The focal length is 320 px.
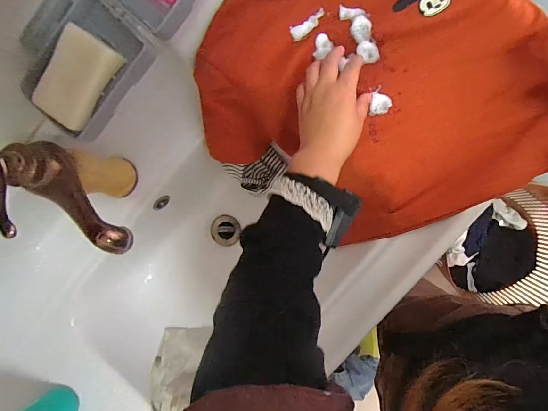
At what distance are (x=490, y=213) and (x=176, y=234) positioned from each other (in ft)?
3.44

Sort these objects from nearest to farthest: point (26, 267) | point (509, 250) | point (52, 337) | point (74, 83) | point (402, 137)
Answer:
point (74, 83) < point (402, 137) < point (26, 267) < point (52, 337) < point (509, 250)

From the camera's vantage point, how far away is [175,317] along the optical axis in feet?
2.14

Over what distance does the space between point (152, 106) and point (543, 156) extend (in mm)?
498

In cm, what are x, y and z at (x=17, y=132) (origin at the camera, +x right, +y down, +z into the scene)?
(-30.7, -8.9, 42.3)

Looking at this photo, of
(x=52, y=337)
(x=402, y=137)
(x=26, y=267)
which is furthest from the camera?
(x=52, y=337)

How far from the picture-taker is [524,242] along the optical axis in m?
1.04

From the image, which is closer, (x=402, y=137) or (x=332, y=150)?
(x=332, y=150)

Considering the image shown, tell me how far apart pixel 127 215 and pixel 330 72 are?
1.246 feet

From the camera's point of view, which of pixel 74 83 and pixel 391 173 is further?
pixel 391 173

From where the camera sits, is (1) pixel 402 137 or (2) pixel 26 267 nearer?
(1) pixel 402 137

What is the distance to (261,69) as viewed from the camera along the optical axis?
1.487 feet

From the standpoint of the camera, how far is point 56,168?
382 mm

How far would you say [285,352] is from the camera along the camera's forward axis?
296 mm

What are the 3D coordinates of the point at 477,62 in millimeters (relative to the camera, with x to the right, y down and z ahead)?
(259, -182, 387)

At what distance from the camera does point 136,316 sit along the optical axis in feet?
1.97

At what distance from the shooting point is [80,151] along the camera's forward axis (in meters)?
0.43

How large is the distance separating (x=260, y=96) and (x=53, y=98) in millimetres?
238

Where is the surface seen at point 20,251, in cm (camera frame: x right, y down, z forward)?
(-37.2, 6.9, 51.7)

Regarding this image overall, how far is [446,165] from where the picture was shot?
1.346ft

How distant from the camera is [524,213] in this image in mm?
1030

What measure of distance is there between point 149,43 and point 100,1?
0.06m

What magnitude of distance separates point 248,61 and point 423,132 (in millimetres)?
259
